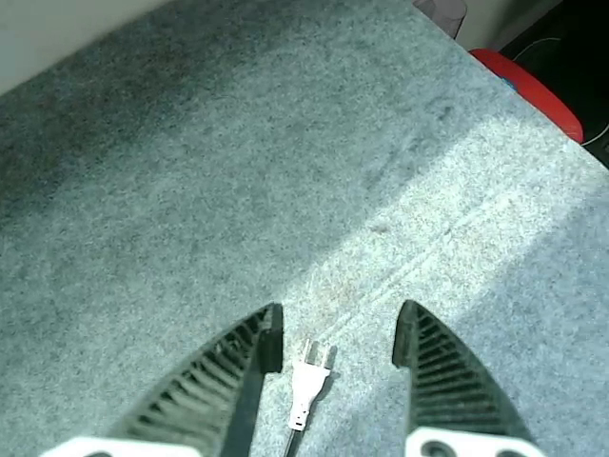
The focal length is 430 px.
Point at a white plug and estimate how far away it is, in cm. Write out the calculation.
Position in the image: (309, 376)
Edge pixels: (292, 380), (319, 392)
Apparent size = sqrt((319 - 292)^2 + (392 - 380)^2) = 30 px
Real size: about 1.8 cm
Depth = focal length * real size / apparent size = 430 * 1.8 / 30 = 25.8 cm
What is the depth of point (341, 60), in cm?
34.8
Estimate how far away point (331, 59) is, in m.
0.348
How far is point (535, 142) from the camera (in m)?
0.329
